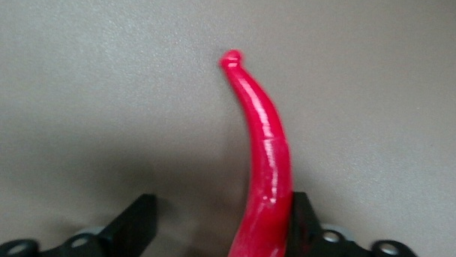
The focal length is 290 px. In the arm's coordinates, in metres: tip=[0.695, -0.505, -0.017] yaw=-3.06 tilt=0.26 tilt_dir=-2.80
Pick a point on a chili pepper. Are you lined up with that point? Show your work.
Chili pepper: at (257, 249)
Going straight down, the gripper lands at: (224, 202)
Offset right in the image ≈ 0.010 m
Offset up in the image ≈ -0.011 m
Image right, in the arm's axes = (cos(yaw), sin(yaw)) = (cos(-3.06), sin(-3.06)) = (-0.997, -0.082)
Image up, in the arm's axes = (-sin(yaw), cos(yaw)) = (0.082, -0.997)
Move = offset right × image right + offset up × image up = 0.010 × (-0.997, -0.082) + (-0.011) × (0.082, -0.997) = (-0.011, 0.010) m
New position = tip + move = (0.695, -0.505) + (-0.011, 0.010) = (0.684, -0.495) m
Length of the move = √((-0.011)² + 0.010²) = 0.015 m
Lined up (within 0.02 m)? 0.015 < 0.02, so yes
